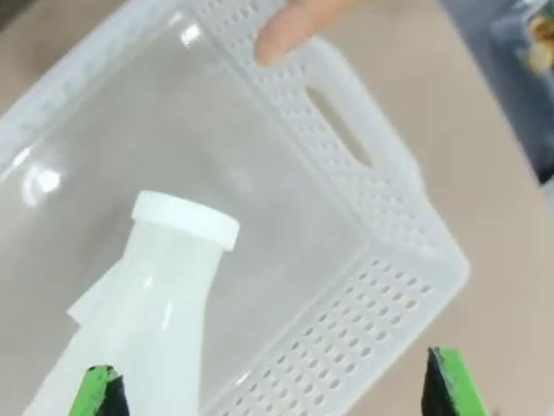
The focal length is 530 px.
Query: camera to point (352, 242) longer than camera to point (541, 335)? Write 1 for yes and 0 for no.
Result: 0
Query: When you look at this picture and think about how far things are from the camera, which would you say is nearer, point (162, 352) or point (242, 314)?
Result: The closer one is point (162, 352).
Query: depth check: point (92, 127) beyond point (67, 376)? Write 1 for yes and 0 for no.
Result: 1
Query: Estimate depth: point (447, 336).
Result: About 374 mm from the camera.
